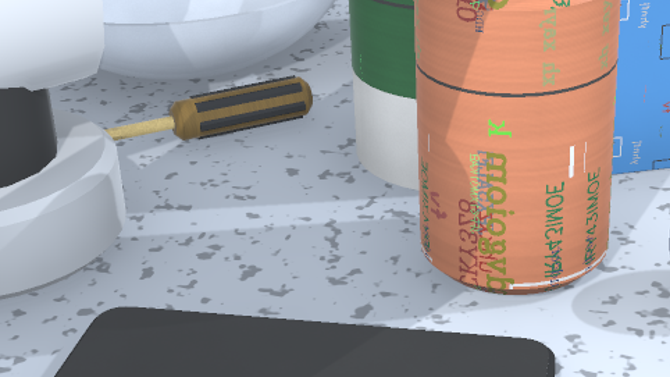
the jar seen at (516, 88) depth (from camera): 41.7 cm
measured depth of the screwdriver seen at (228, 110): 58.1 cm
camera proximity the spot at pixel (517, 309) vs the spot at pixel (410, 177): the spot at pixel (517, 309)
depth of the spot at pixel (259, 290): 47.1 cm
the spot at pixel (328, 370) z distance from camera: 41.1 cm
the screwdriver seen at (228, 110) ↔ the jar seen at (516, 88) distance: 19.4 cm
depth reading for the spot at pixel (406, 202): 52.4 cm
